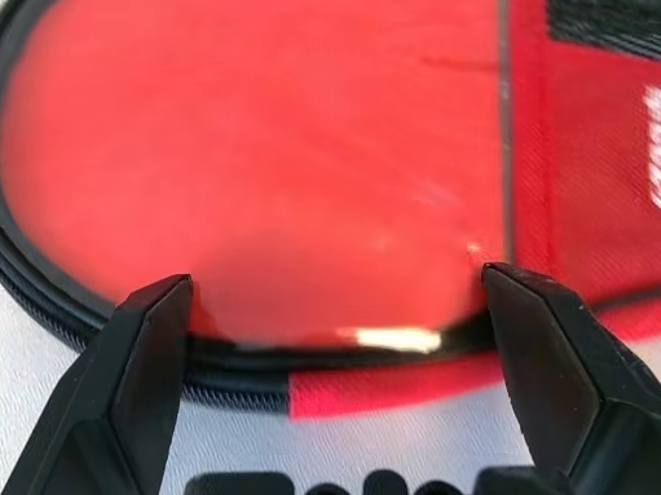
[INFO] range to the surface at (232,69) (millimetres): 158
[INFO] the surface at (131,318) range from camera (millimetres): 93
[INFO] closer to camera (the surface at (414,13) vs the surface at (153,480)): surface at (153,480)
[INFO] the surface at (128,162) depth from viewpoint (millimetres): 142
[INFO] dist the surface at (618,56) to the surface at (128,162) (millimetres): 144
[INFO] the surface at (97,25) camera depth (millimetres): 164
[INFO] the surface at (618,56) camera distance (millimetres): 155
